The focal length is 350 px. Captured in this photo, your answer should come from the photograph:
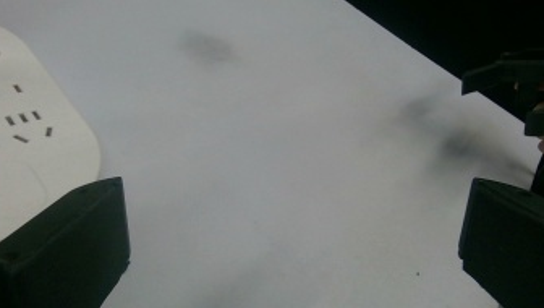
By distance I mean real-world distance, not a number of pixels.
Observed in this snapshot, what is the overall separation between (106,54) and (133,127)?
0.09 metres

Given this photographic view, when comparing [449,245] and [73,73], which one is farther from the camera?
[449,245]

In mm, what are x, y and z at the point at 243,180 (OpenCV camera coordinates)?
(-21, 20, 261)

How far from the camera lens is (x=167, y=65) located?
0.32 metres

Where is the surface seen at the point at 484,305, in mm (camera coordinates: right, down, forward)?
(160, 114, 264)

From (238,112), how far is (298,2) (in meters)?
0.32

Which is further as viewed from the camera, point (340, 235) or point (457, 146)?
point (457, 146)

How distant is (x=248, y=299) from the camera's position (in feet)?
0.65

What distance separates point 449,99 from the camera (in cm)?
51.2

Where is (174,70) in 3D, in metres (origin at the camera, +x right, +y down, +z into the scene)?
(-0.089, -0.076, 0.319)

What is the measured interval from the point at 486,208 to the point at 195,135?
22.3 cm

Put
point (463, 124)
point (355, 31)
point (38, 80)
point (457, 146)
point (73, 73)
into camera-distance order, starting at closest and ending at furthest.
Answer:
1. point (38, 80)
2. point (73, 73)
3. point (457, 146)
4. point (463, 124)
5. point (355, 31)

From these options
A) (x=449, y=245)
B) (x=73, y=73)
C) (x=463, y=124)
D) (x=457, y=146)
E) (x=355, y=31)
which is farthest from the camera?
(x=355, y=31)

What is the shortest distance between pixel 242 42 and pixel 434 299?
0.31 meters

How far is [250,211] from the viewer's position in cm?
24.4

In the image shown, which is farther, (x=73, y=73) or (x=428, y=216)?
(x=428, y=216)

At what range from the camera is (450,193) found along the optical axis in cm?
35.3

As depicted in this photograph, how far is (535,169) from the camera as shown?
0.46m

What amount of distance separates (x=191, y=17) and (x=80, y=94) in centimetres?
18.5

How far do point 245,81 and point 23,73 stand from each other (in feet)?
0.62

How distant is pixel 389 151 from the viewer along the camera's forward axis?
1.189 feet

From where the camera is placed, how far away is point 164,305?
7.08 inches

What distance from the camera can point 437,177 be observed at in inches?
14.33
